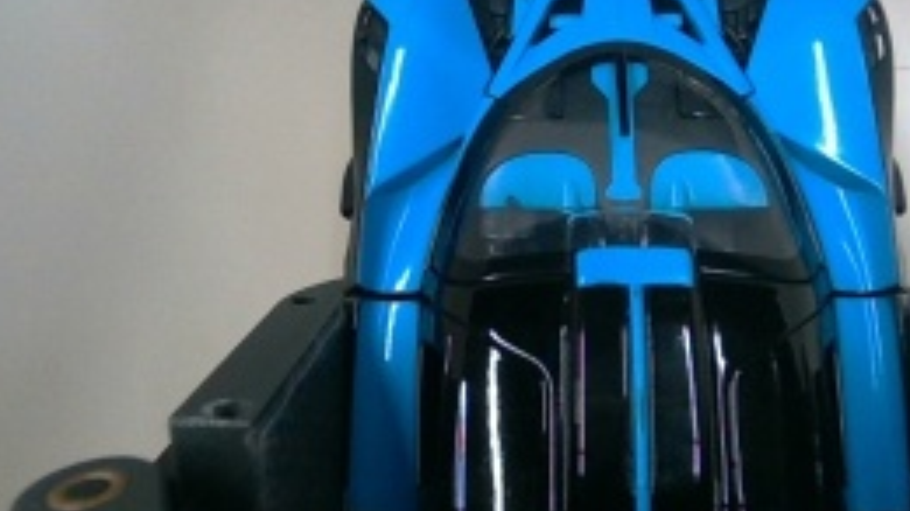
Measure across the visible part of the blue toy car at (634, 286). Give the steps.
Real span ≈ 5.5 cm
Opposite edges: (352, 283), (898, 290)
Span in the image = √((898 − 352)² + (290 − 283)²) = 546 px
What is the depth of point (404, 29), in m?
0.082
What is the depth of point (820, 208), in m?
0.076
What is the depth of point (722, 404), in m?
0.071
